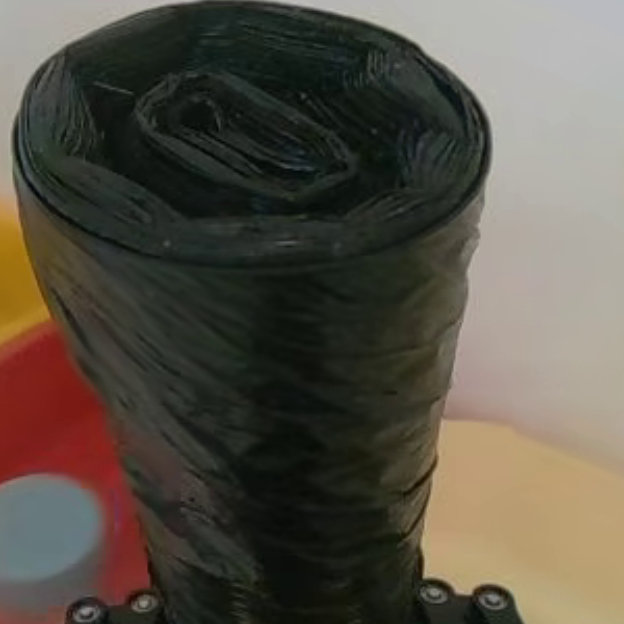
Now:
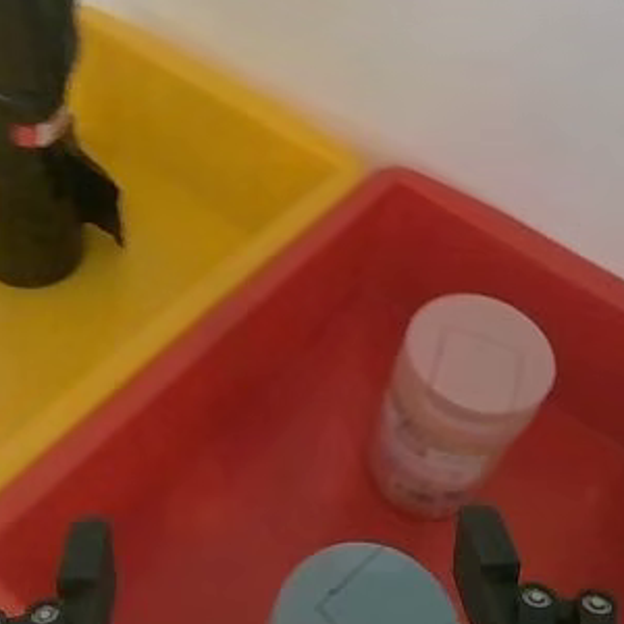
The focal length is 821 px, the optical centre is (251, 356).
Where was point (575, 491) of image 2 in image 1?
hidden
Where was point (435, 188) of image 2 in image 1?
hidden
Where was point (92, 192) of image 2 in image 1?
out of view
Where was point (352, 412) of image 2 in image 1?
[113, 453]
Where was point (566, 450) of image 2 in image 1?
hidden
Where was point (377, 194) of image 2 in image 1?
hidden
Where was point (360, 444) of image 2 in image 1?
[117, 474]
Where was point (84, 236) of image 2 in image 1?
out of view
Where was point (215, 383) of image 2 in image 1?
out of view
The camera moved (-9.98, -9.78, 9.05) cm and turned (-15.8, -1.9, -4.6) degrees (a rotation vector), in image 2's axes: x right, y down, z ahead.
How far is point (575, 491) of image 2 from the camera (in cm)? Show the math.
Same point in image 1: hidden, so can't triangulate
Estimated depth ≈ 33.0 cm
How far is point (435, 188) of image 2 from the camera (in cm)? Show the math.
Same point in image 1: hidden, so can't triangulate
Estimated depth ≈ 33.4 cm
